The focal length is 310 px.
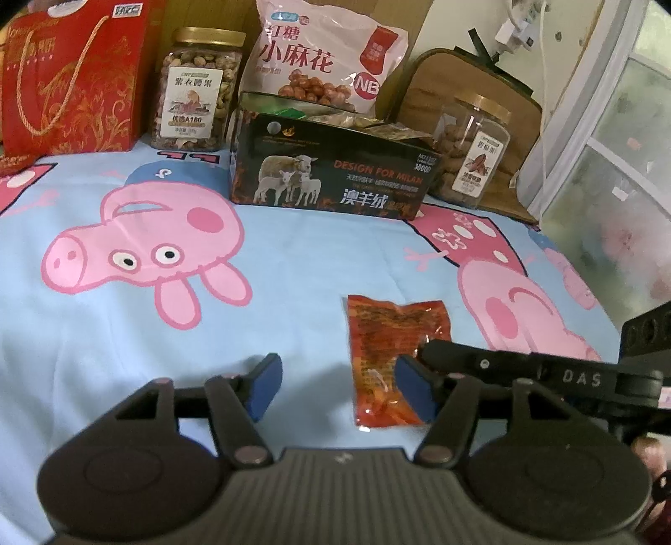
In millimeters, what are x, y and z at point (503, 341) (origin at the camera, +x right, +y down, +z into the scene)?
(136, 45, 237)

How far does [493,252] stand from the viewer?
35.6cm

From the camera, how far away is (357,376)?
0.17 m

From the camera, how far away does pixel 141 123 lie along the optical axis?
29.1cm

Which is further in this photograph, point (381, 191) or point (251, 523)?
point (381, 191)

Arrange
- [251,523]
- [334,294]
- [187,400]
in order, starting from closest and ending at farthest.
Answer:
1. [251,523]
2. [187,400]
3. [334,294]

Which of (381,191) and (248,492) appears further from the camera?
(381,191)

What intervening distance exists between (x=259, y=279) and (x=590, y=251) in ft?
2.17

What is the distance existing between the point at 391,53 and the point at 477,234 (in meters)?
0.30

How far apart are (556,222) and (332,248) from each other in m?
0.61

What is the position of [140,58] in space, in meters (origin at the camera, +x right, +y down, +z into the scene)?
(-0.212, -0.241, 0.205)

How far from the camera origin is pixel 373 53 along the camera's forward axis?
35.5cm

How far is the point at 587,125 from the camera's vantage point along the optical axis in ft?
1.50

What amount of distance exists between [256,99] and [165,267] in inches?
8.75

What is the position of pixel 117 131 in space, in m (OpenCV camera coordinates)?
(-0.256, -0.178, 0.252)

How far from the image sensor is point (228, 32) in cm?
23.8

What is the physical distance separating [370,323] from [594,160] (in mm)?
658

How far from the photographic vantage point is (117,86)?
0.699 ft

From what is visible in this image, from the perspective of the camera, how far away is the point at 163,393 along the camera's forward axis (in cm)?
7.8

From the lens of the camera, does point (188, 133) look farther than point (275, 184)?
Yes

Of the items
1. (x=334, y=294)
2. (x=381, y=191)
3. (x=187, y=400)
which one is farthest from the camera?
(x=381, y=191)

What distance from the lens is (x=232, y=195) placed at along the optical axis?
0.812 feet

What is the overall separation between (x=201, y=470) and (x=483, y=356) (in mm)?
148
